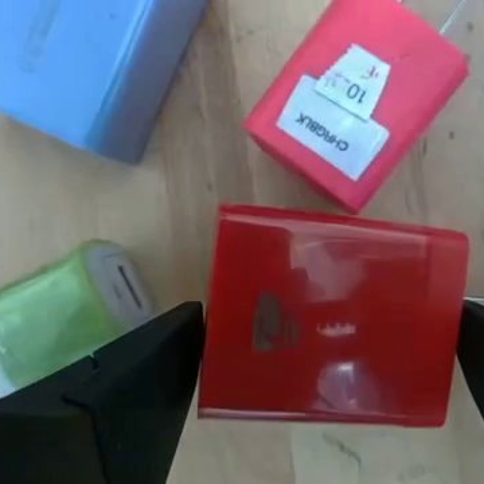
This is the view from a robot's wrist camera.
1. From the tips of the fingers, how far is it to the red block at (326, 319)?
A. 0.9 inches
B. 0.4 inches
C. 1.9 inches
A
